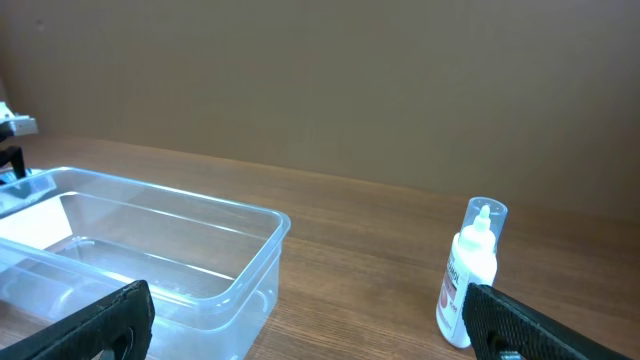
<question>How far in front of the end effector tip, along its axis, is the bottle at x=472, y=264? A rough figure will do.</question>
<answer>14 centimeters</answer>
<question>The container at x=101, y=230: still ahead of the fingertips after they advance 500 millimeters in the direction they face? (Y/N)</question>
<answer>N</answer>
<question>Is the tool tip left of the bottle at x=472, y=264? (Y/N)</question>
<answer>Y</answer>
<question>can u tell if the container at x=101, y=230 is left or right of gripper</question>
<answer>left</answer>
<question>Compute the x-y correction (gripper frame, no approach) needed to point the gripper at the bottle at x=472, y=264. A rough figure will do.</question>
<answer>right: 13 centimeters, down: 10 centimeters</answer>
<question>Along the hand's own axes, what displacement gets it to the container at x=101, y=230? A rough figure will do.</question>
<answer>left: 27 centimeters, down: 16 centimeters, forward: 27 centimeters</answer>
